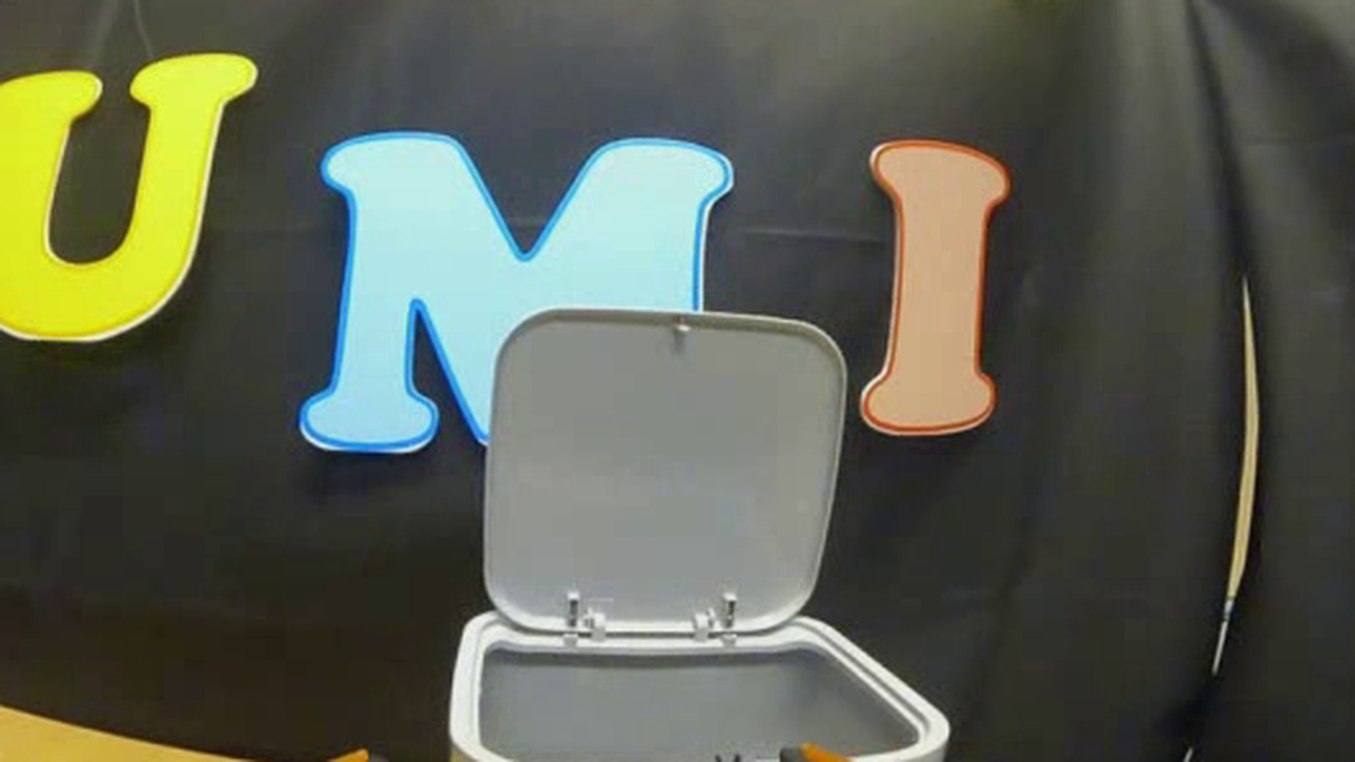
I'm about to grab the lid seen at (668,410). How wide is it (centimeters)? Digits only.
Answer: 19.2
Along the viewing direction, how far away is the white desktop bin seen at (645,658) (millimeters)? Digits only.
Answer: 444
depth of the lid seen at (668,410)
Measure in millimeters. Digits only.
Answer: 427
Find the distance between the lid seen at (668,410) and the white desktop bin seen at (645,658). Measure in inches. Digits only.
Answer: 6.3
